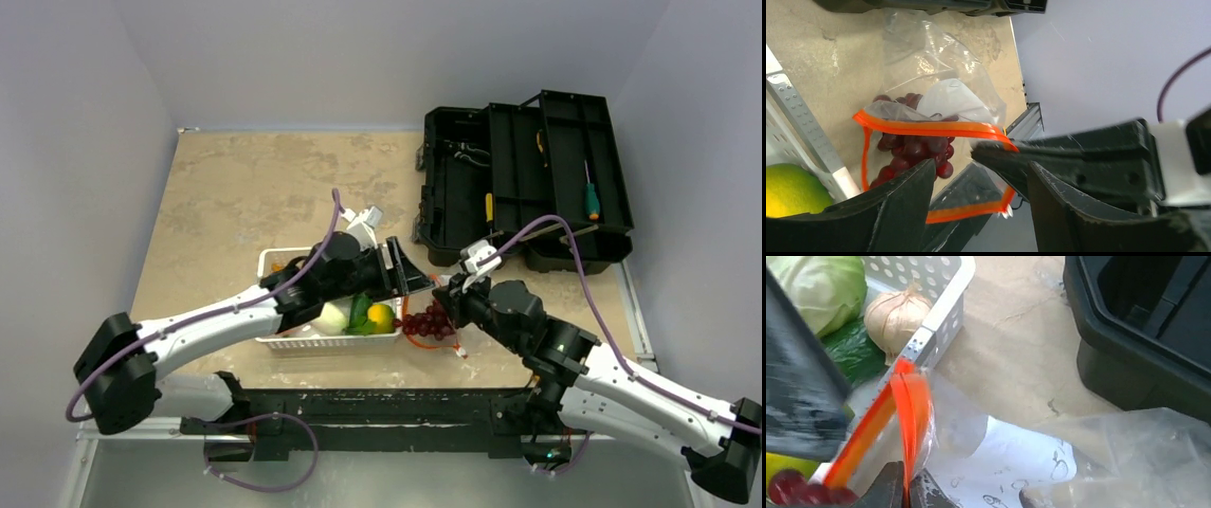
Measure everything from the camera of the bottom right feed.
From the look of it, point (909, 387) is 13.7 cm from the camera.
From the look of it, the pale mushroom at pixel (896, 316) is 29.5 cm from the camera.
From the look of it, the green cabbage at pixel (812, 272) is 29.0 cm from the camera.
From the look of it, the cucumber at pixel (856, 350) is 32.2 cm from the camera.
From the look of it, the orange-red zipper strip at pixel (910, 402) is 13.4 cm from the camera.
From the look of it, point (1072, 425) is 32.6 cm from the camera.
When point (1064, 494) and point (1164, 313) are compared by camera distance, the farther is point (1164, 313).
